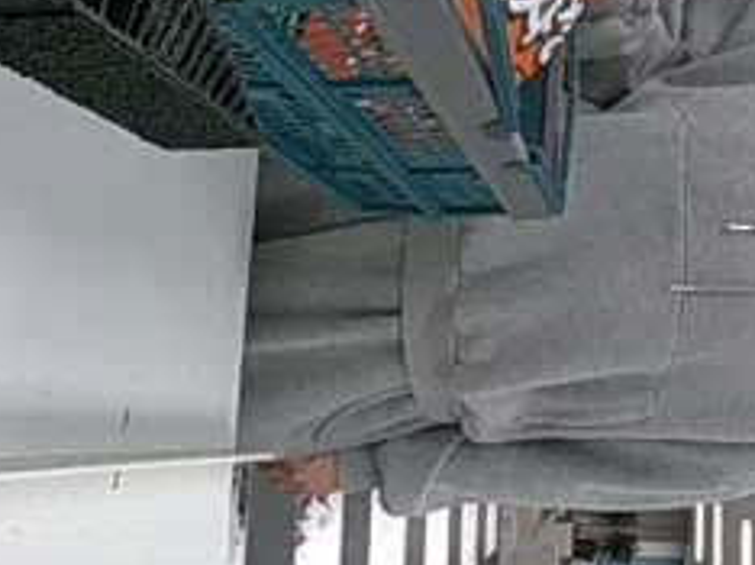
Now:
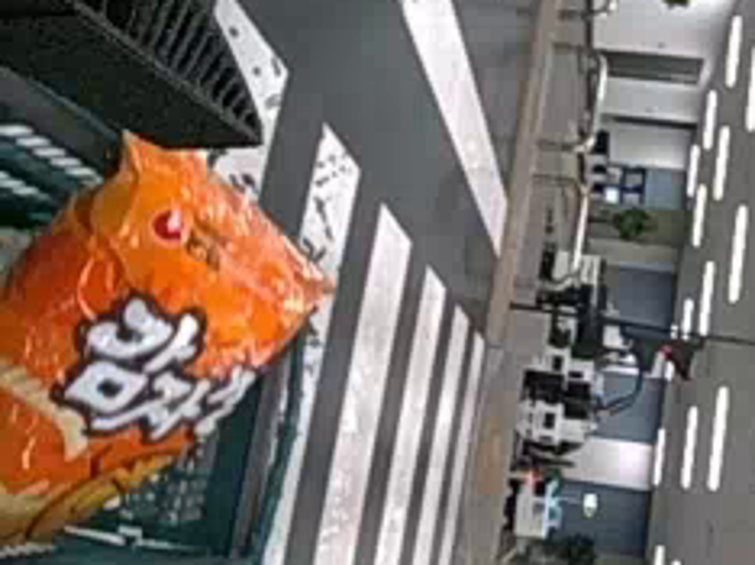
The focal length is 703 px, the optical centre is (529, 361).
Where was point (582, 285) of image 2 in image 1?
hidden
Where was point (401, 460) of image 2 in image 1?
hidden
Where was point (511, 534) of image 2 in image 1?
hidden
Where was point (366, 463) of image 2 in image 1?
hidden
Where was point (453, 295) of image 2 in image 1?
hidden
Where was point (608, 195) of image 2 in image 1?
hidden
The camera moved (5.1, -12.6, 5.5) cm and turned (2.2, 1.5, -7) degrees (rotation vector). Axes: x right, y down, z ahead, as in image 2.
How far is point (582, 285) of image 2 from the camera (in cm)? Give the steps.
In image 1: hidden, so can't triangulate
Estimated depth ≈ 920.3 cm
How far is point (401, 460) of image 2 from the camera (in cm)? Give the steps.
In image 1: hidden, so can't triangulate
Estimated depth ≈ 419.3 cm
